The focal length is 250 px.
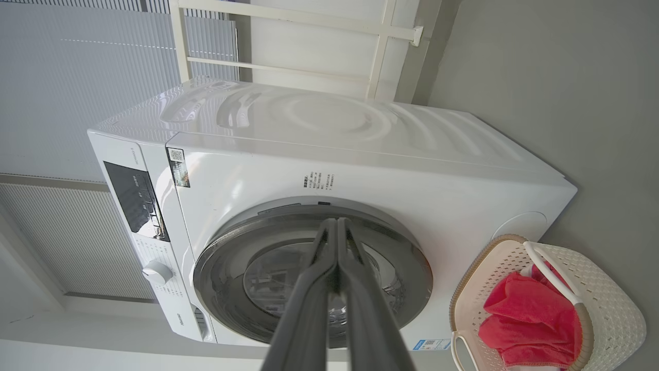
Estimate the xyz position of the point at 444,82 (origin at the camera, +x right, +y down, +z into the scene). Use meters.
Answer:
(0.496, -0.530, 1.066)

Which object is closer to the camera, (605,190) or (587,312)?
(587,312)

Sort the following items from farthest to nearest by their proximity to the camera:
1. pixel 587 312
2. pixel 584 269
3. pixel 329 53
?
pixel 329 53 > pixel 584 269 > pixel 587 312

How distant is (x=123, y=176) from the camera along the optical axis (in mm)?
436

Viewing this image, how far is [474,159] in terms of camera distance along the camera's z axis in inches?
18.65

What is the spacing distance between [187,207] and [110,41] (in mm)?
1079

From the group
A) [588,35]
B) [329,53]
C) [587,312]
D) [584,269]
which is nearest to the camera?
[587,312]

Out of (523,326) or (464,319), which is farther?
(464,319)

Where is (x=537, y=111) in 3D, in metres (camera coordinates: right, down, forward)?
(0.507, -0.229, 0.592)

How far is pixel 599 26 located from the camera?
17.48 inches

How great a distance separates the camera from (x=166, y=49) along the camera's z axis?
1.017 meters

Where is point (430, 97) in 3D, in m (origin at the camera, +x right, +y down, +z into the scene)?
(0.478, -0.513, 1.178)

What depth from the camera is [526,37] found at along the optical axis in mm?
640

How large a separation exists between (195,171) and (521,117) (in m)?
0.776

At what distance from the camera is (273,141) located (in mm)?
436

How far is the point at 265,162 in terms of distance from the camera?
1.306ft

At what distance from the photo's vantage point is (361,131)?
1.723 feet

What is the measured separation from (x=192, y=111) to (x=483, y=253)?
646 mm

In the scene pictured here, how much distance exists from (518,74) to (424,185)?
0.543 meters

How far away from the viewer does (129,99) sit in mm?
1105

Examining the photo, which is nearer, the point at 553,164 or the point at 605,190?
the point at 605,190

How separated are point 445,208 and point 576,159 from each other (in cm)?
31.7

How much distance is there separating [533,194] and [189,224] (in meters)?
0.603
